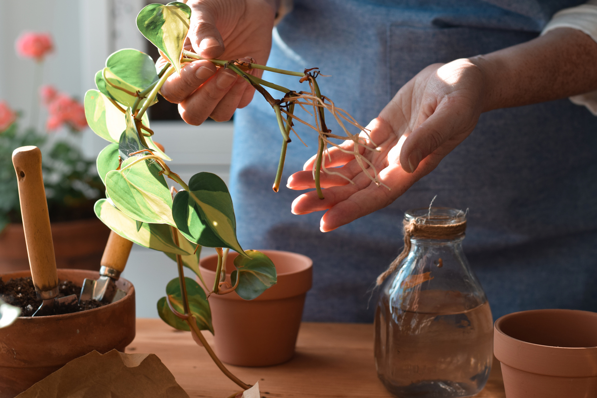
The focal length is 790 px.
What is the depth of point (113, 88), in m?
0.692
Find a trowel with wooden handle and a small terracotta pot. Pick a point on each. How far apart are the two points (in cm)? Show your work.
Trowel with wooden handle: pixel (37, 227), depth ~ 65.0 cm
Small terracotta pot: pixel (261, 313), depth ~ 76.5 cm
Offset across the image ~ 19.9 cm
Depth offset = 76.5 - 65.0 = 11.5 cm
Straight-line distance = sqrt(offset across the image**2 + depth offset**2) = sqrt(19.9**2 + 11.5**2) = 23.0 cm
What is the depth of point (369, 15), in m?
0.999
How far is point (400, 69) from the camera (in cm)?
100.1
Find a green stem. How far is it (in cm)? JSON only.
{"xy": [321, 139], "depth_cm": 61.0}
